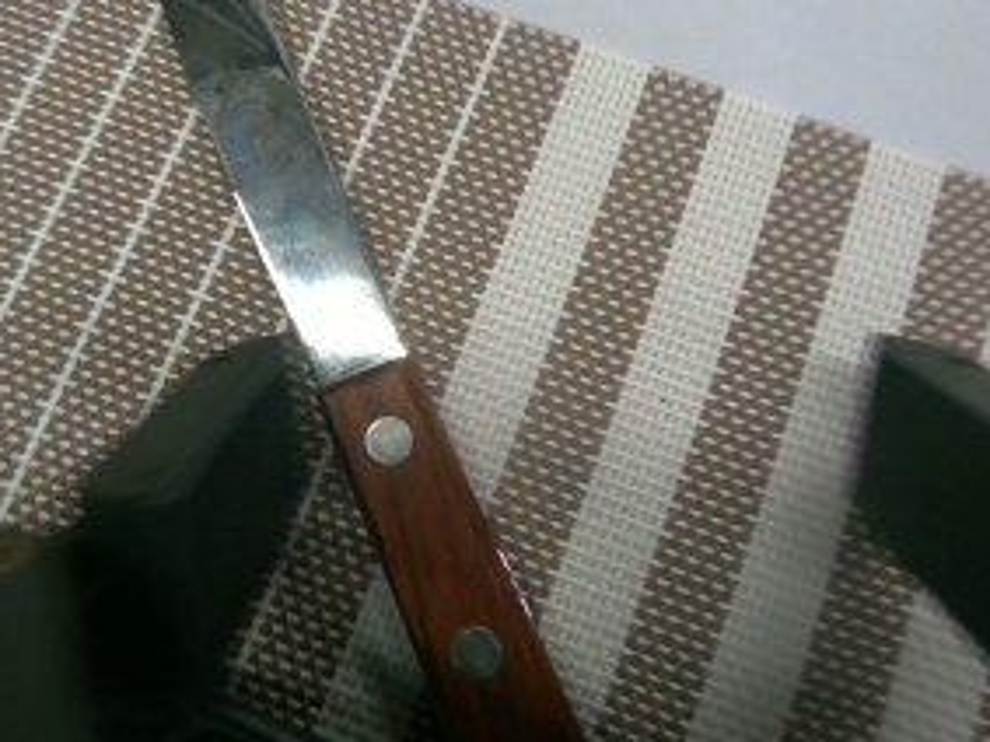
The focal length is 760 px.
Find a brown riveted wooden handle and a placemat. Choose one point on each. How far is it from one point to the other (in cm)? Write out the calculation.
Brown riveted wooden handle: pixel (453, 586), depth: about 8.9 cm
Placemat: pixel (652, 243), depth: about 10.9 cm
Offset in the image plane: about 5.0 cm
Depth offset = 10.9 - 8.9 = 2.0 cm
Straight-line distance = sqrt(offset in the image plane^2 + depth offset^2) = sqrt(5.0^2 + 2.0^2) = 5.4 cm
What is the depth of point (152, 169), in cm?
11.1
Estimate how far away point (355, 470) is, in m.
0.092
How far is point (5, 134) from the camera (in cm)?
11.3
